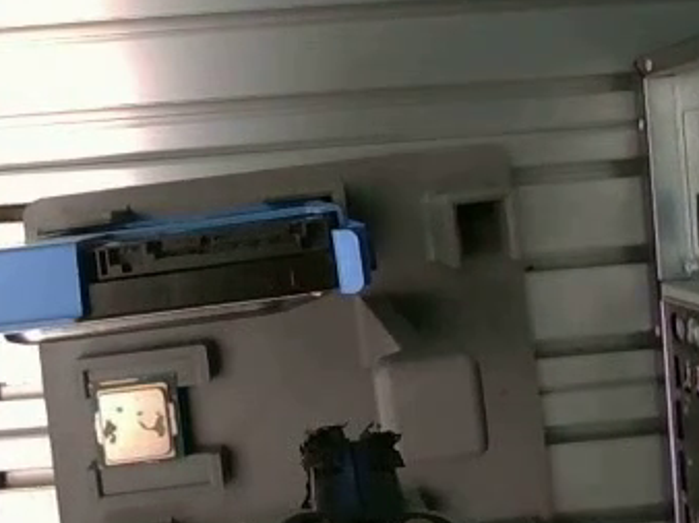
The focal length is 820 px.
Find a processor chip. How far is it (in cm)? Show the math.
Pixel: (135, 412)
Endpoints: (95, 426), (174, 418)
Size in pixels = sqrt((174 - 95)**2 + (426 - 418)**2) = 79 px
True size ~ 3.3 cm
Depth = focal length * true size / size in pixels = 820 * 3.3 / 79 = 34.3 cm
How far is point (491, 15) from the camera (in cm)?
37.3
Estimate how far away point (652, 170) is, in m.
0.36
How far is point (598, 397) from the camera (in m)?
0.37
